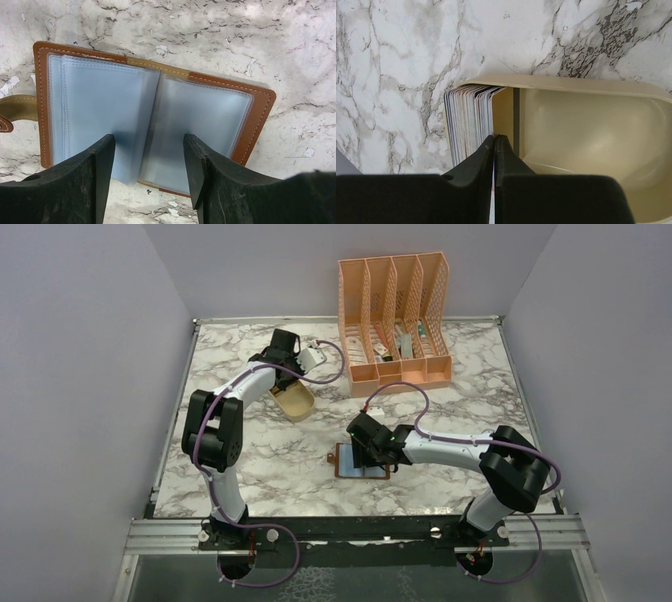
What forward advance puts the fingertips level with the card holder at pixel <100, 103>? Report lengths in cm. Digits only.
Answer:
1.2
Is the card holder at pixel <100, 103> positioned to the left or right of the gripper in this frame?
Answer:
left
